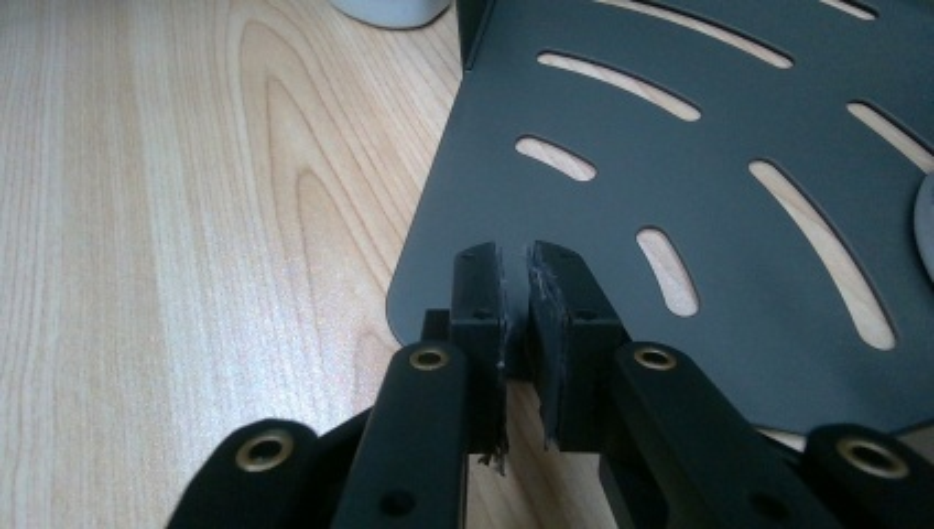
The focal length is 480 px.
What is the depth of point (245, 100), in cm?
16.4
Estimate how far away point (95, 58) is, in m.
0.18
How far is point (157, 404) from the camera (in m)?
0.11
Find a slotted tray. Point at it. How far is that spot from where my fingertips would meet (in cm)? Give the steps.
Where the fingertips would meet: pixel (503, 300), depth ≈ 11.2 cm
Slotted tray: pixel (769, 336), depth ≈ 10.7 cm
Forward = object depth - fingertip depth = 10.7 - 11.2 = -0.5 cm
Right of the fingertips ≈ 6.0 cm
Down from the fingertips ≈ 0.8 cm
Distance = √(forward² + right² + down²) = √((-0.5)² + 6.0² + 0.8²) = 6.1 cm
